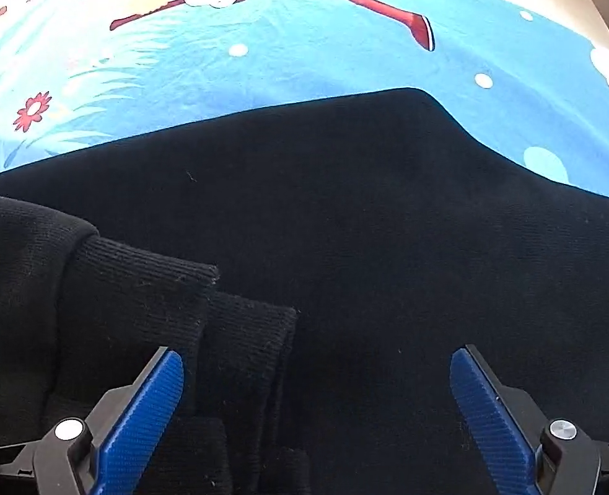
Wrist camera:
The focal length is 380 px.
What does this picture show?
A close view of a black piece of clothing on blue patterned fabric, with an open gripper's two blue fingers over it.
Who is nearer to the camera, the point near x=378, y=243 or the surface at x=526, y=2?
the point near x=378, y=243
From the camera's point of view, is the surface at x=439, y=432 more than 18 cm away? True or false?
false
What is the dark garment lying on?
It's lying on a light blue fabric with a colorful print.
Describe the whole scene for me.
A black garment with ribbed edges at the lower left is spread out and partly folded over a light blue printed fabric. The print has white dots, a red flower and some red shapes. Two blue-padded gripper fingers come in from the bottom corners, open and not holding anything.
